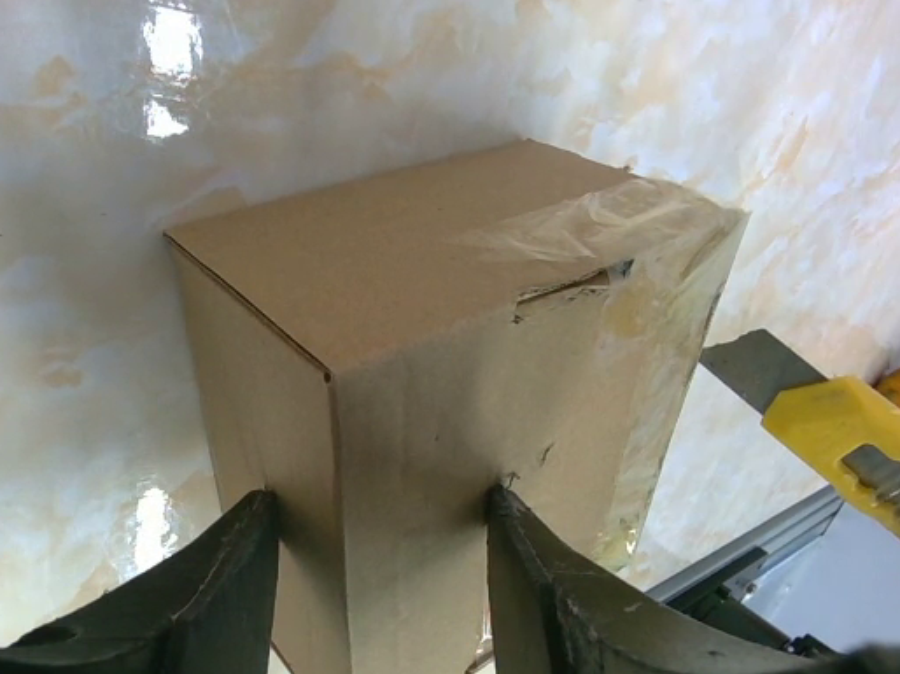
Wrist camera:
Could a small rightward step, from the camera's view, help line the gripper up with the yellow utility knife at pixel (841, 426)? Answer: yes
Judged from the camera's view, is the sentence 'the yellow utility knife at pixel (841, 426) is not on the gripper's left' true or false? Answer: true
